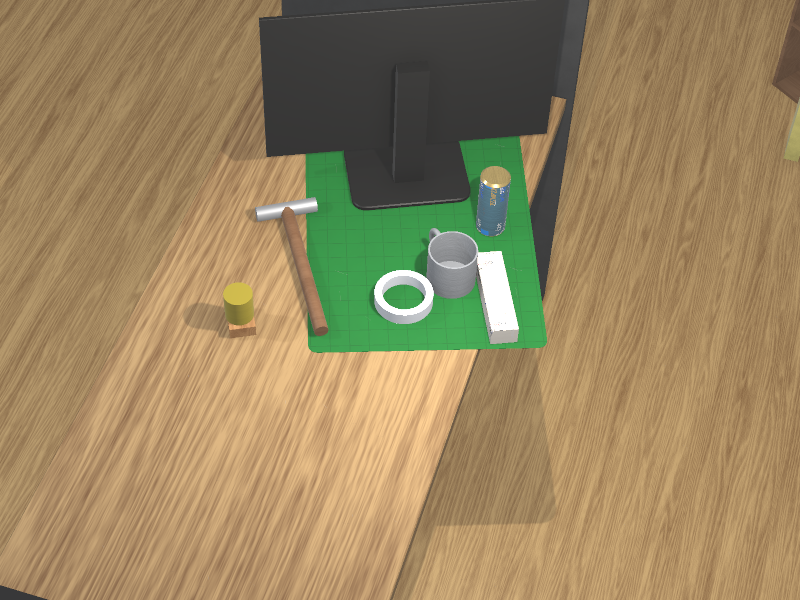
> depth from camera for the cylinder at (238,303)
Give it in metres.
2.62 m
> depth of the point at (690,437)
Give it in metres.
3.35 m
> How far away does the hammer at (298,253) sit from the point where this was shot in metres?
2.76 m
> For this image, determine the depth of the mug at (451,263). Give it in metres.
2.78 m
> In this picture, how far from the camera is the point at (610,10) in metres?
4.23 m
> From the camera's point of view, is the point at (442,107) more than 4.9 m away?
no
